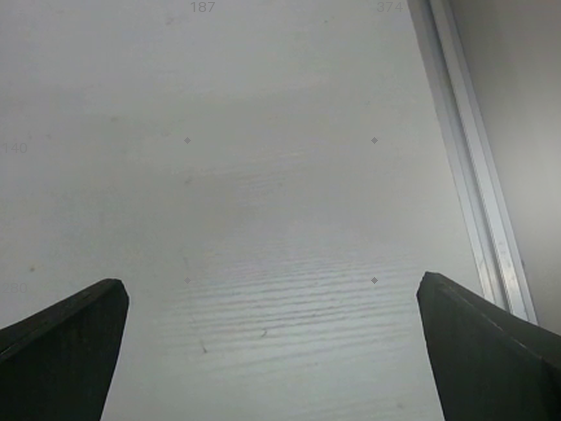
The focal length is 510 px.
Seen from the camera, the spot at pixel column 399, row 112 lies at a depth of 0.365 metres.
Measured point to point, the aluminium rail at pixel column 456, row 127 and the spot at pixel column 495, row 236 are 0.086 metres apart.
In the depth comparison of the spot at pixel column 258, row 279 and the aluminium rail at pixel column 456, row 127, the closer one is the spot at pixel column 258, row 279.
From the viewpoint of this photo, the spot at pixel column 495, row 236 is 0.343 metres away.
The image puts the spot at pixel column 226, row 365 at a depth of 0.302 metres.
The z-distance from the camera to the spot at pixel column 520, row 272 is 0.338 metres.
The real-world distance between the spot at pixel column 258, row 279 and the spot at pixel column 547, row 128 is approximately 0.212 metres.
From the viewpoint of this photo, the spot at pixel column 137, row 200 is 0.340 metres away.
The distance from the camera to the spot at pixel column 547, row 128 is 0.331 metres.
